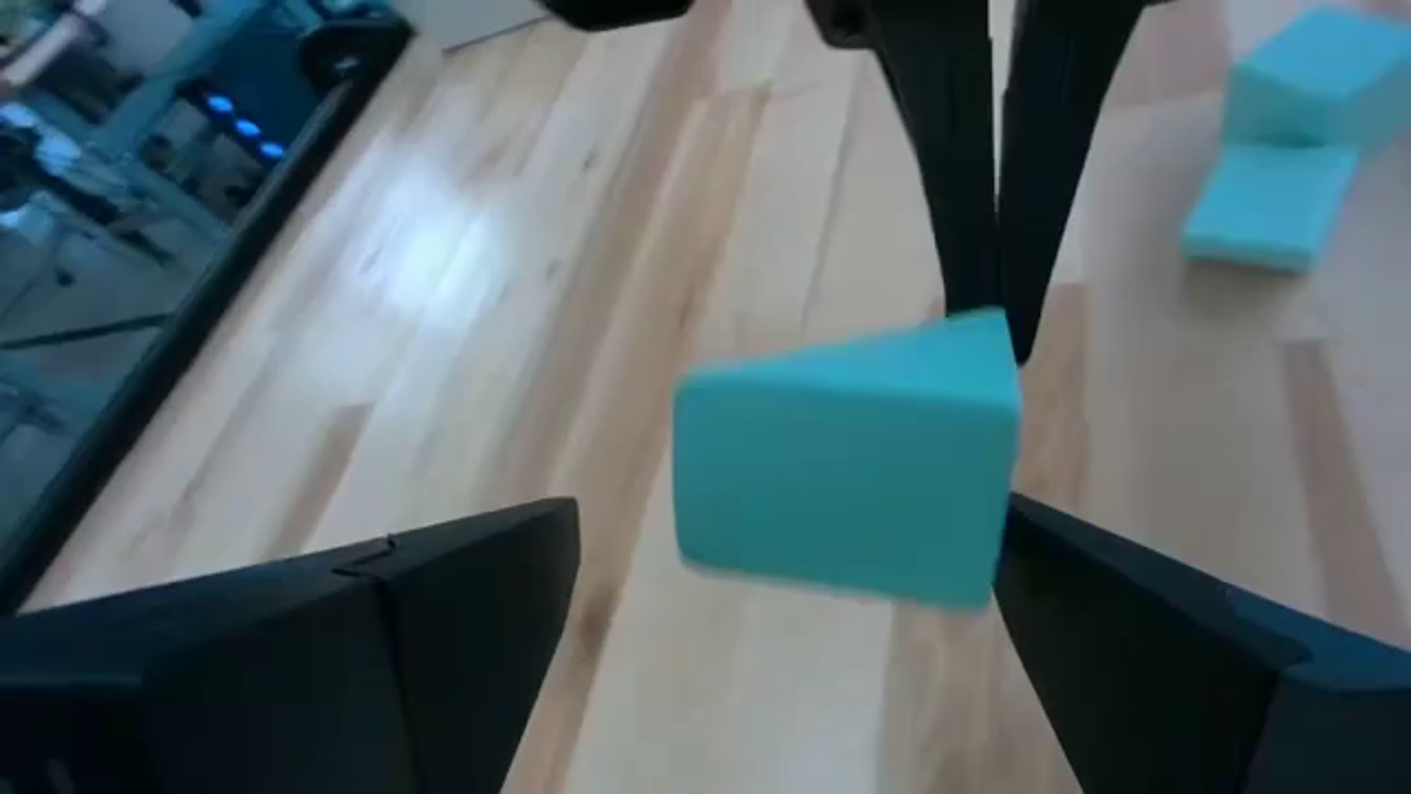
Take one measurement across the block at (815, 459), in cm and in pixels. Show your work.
Real span ≈ 4.2 cm
Opposite edges: (675, 459), (1015, 459)
Span in pixels = 1015 - 675 = 340 px
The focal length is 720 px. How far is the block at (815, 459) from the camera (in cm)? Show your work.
Depth = focal length * real span / span in pixels = 720 * 4.2 / 340 = 8.9 cm
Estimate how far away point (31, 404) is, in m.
2.611
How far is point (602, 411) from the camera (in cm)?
27.4
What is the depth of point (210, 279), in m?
0.502
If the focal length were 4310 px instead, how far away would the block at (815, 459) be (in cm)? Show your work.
Depth = focal length * real span / span in pixels = 4310 * 4.2 / 340 = 53.2 cm
